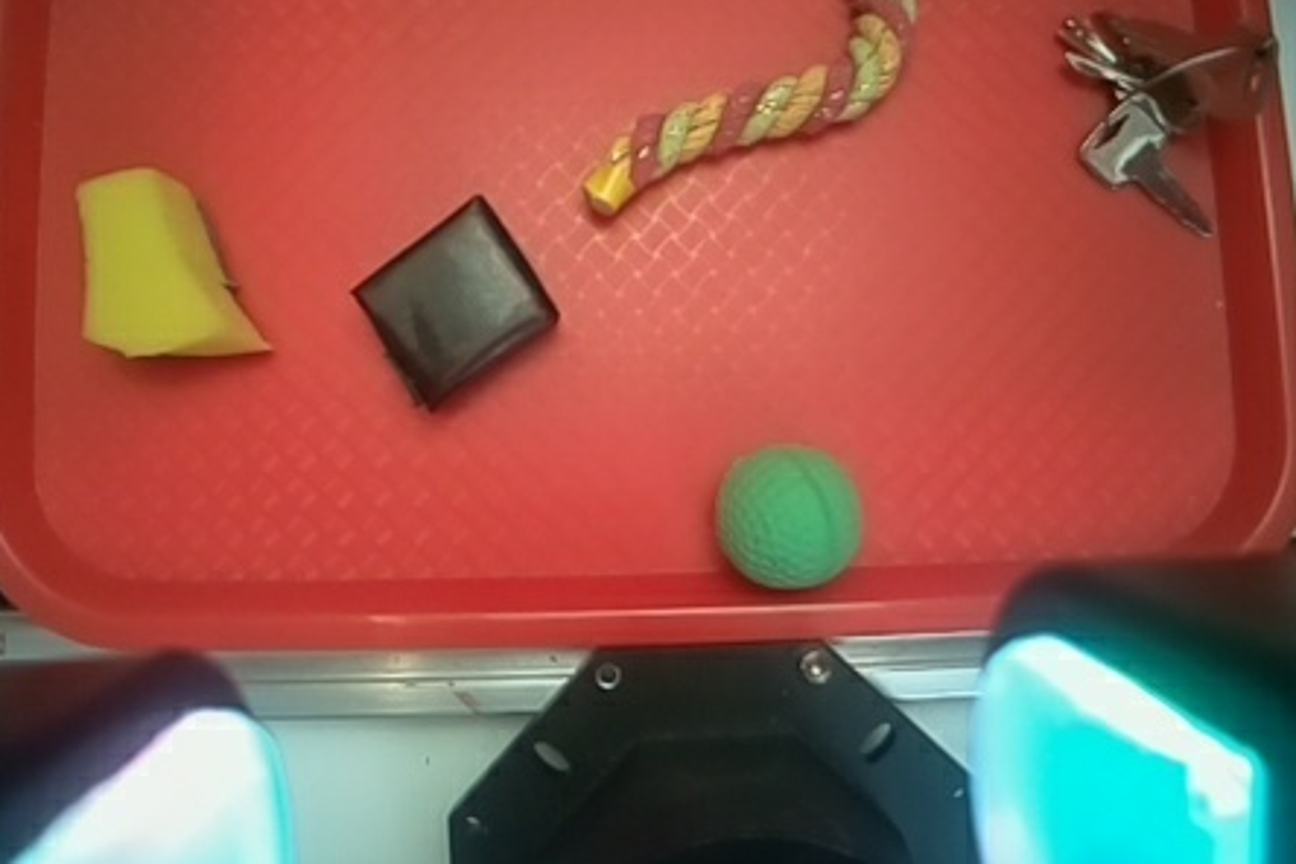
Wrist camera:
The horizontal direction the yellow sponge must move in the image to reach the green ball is right.
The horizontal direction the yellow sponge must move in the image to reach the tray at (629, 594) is right.
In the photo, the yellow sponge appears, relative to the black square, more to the left.
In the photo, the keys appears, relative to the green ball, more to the right.
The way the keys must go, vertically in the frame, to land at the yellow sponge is down.
